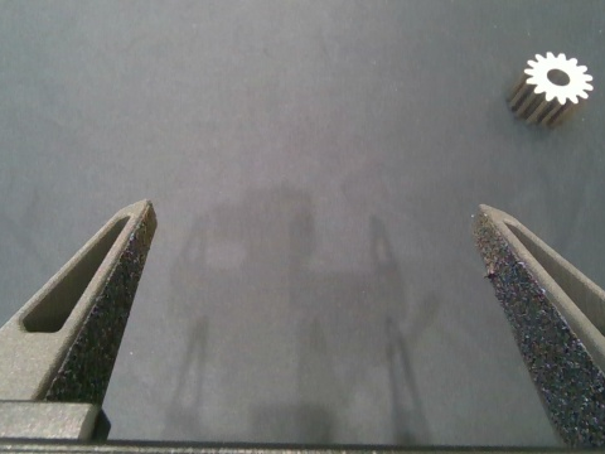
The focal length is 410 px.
What depth does the camera see the gear @ (x=553, y=86) at? Tell me briefly.
Maybe 26.5 centimeters.
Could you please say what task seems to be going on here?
Possibly getting ready to pick up a gear
How far is point (x=558, y=145) away from the gear @ (x=553, y=86)? Tell me briefly.
I'd say 3.9 centimeters.
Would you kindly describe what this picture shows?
Two open gripper fingers reach over a plain dark grey surface, with a small toothed gear with a white top face near the upper right corner.
how far away is point (x=103, y=169) from the camera in this shot
Tell me briefly.
25.9 centimeters, roughly.
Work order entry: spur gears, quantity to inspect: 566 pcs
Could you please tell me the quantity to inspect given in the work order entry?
566 pcs
Which sits closer to the camera, point (x=558, y=145) or point (x=17, y=339), in this frame? Tell me briefly.
point (x=17, y=339)
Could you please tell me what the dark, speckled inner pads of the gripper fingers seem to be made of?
Rough, grippy material, possibly rubber
